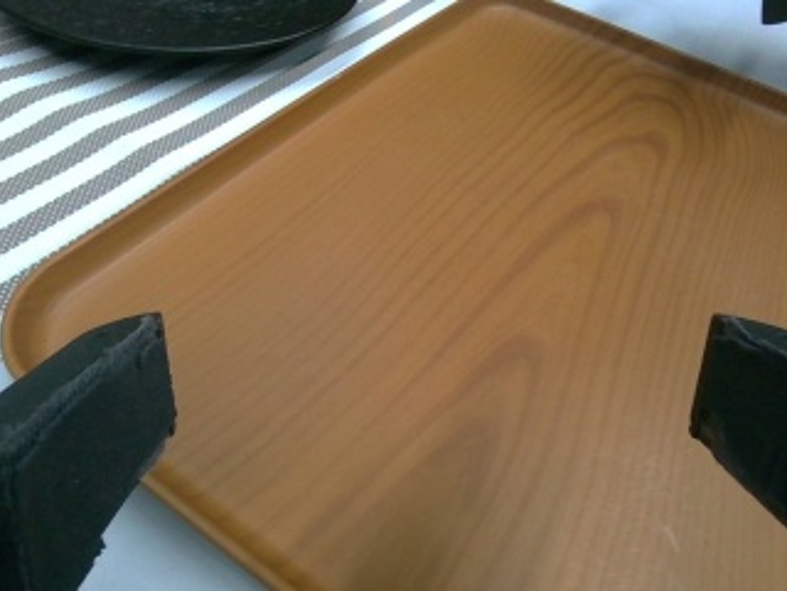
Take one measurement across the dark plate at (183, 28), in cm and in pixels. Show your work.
True size ≈ 14.0 cm
Edges: (28, 27), (325, 27)
Size in the image = 325 - 28 = 297 px
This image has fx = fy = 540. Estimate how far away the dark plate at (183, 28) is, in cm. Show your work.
Depth = focal length × true size / size in the image = 540 × 14.0 / 297 = 25.5 cm
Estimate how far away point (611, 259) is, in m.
0.225
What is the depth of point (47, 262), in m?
0.173
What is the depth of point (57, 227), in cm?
20.0
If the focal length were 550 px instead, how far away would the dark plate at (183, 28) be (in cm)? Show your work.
Depth = focal length × true size / size in the image = 550 × 14.0 / 297 = 25.9 cm
